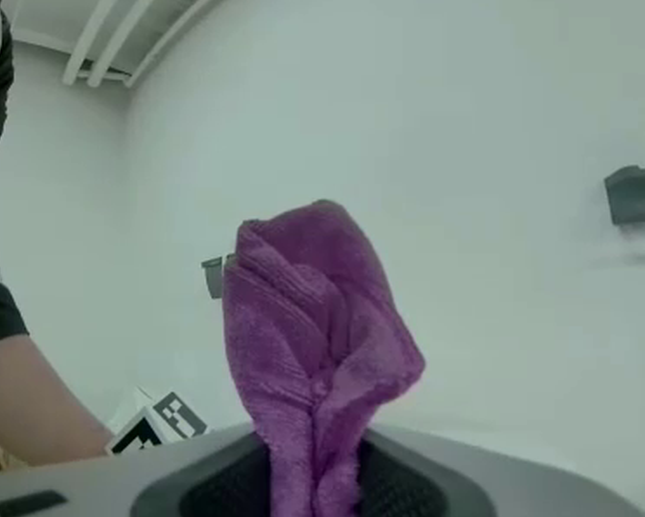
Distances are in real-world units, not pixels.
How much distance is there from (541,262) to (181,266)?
123.4cm

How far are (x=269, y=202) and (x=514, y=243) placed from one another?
26.67 inches

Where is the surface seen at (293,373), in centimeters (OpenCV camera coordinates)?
(-1.0, 4.2, 8.9)

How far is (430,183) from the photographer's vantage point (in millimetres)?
597

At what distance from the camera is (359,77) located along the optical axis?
687 millimetres

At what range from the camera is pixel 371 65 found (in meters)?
0.669

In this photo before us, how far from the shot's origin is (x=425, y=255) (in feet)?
1.964

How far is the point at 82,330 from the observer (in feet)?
3.540

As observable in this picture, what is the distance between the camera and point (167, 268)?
111.8cm

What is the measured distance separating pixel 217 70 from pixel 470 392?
147.7 cm

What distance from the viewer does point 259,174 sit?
84.6 centimetres

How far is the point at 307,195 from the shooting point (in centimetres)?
75.5

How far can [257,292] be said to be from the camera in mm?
98

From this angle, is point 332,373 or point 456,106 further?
point 456,106

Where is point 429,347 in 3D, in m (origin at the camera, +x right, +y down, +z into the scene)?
(0.259, 0.210, 0.582)

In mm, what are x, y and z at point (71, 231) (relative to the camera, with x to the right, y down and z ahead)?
(-1405, -195, 1129)

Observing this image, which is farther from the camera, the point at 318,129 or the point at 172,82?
the point at 172,82

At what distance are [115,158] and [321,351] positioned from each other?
2002 mm

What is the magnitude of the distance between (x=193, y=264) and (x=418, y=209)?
876 millimetres

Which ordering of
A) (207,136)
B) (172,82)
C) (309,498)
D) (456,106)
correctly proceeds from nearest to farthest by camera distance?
(309,498)
(456,106)
(207,136)
(172,82)

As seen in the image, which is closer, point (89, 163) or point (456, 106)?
point (456, 106)

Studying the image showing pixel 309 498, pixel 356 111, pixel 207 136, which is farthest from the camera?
pixel 207 136

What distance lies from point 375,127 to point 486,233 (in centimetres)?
38.6
